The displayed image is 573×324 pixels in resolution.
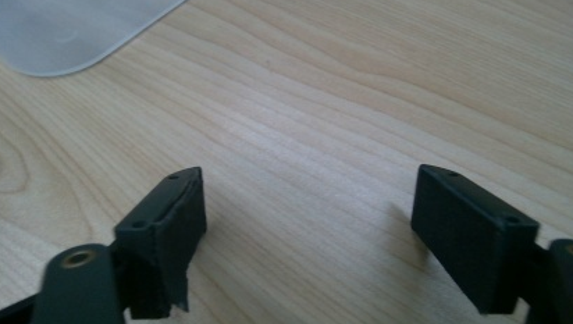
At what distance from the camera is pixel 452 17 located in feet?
0.53

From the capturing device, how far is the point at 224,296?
94 mm

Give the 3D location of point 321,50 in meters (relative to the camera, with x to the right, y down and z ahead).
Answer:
(0.017, -0.054, 0.148)

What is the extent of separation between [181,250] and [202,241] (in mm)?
31

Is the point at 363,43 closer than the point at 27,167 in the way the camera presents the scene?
No

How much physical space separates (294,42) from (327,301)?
0.12 meters

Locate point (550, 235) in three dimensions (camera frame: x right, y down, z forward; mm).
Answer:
(91, 26, 104)

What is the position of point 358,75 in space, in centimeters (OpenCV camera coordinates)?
(3.3, -4.0, 14.0)

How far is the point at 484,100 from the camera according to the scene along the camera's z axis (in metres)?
0.13

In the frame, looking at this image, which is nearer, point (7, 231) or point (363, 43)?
point (7, 231)

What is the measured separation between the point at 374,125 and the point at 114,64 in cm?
12.3

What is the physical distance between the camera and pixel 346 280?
97 millimetres

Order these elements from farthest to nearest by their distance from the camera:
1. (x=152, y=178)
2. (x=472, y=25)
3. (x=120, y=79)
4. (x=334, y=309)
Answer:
(x=472, y=25) → (x=120, y=79) → (x=152, y=178) → (x=334, y=309)

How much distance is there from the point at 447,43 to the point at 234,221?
135 millimetres

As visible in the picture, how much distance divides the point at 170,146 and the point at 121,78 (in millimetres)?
47

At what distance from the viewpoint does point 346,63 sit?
0.471 feet

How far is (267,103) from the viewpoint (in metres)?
0.13

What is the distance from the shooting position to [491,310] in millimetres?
63

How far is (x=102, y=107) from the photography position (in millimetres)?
129

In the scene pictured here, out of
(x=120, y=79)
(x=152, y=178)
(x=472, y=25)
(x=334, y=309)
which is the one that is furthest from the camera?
(x=472, y=25)

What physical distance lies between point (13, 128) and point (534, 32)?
9.76 inches

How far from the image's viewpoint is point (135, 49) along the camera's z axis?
0.15m

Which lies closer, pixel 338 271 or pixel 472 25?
pixel 338 271
